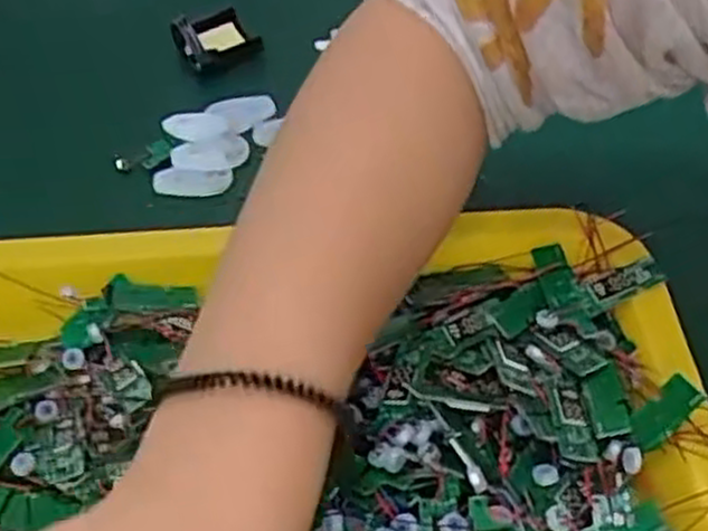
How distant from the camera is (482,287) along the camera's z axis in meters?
0.34

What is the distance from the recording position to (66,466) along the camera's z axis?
295mm

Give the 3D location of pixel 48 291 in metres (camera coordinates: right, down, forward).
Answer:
(-0.121, 0.010, 0.347)

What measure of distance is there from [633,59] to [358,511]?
0.518 feet

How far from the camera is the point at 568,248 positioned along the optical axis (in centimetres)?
34.2

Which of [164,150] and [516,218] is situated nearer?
[516,218]

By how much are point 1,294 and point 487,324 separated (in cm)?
18.9

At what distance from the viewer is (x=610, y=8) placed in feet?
0.81

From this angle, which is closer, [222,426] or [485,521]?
[222,426]

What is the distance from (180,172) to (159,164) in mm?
16

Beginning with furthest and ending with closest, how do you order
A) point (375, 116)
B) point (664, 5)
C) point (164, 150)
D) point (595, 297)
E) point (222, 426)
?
point (164, 150), point (595, 297), point (375, 116), point (664, 5), point (222, 426)

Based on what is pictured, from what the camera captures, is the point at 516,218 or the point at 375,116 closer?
the point at 375,116

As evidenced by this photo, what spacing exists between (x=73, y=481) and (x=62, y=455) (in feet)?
0.04

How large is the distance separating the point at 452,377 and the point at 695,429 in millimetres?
81

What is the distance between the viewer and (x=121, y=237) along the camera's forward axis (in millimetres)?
346

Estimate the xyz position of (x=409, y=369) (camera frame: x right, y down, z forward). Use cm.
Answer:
(1.9, 3.5, 29.7)

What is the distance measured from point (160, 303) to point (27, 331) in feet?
0.20

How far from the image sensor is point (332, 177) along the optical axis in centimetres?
25.7

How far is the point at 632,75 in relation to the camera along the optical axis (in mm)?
263

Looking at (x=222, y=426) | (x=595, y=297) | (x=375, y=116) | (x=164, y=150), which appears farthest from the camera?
(x=164, y=150)

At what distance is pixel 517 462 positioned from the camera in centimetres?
29.0

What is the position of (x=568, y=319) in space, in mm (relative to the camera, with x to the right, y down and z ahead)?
(78, 20, 321)

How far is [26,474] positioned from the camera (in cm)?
29.9
